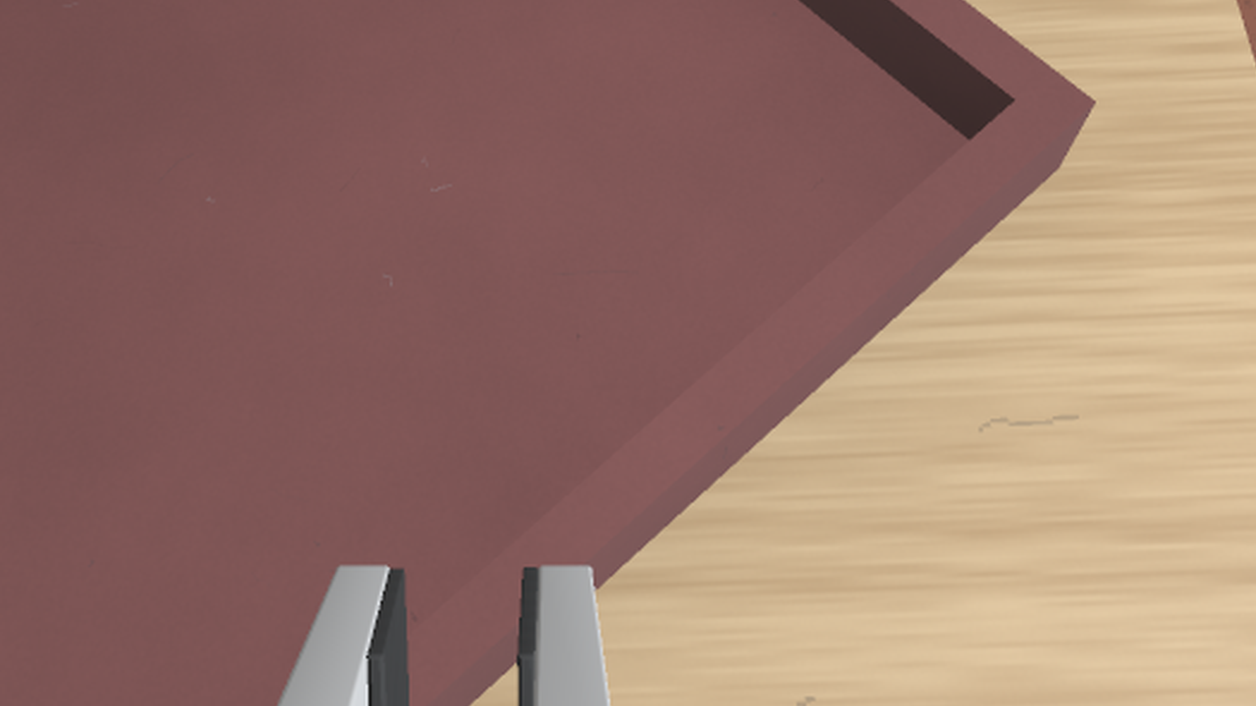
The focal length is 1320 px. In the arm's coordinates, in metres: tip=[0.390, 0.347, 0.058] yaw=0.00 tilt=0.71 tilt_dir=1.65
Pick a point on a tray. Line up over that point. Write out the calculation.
Tray: pixel (324, 207)
Where the gripper would land, going straight down: (514, 693)
Error right in the image ≈ -0.030 m
Error up in the image ≈ 0.070 m
Image right, in the arm's axes = (cos(yaw), sin(yaw)) = (cos(0.00), sin(0.00)) = (1.000, 0.000)
Image up, in the arm's axes = (-sin(yaw), cos(yaw)) = (0.000, 1.000)
Move = error right × image right + error up × image up = -0.030 × (1.000, 0.000) + 0.070 × (0.000, 1.000) = (-0.030, 0.070) m
Goal = tip + move = (0.390, 0.347) + (-0.030, 0.070) = (0.360, 0.417) m
Distance to move = √((-0.030)² + 0.070²) = 0.076 m
Lined up already (within 0.02 m)? 0.076 ≥ 0.02, so no
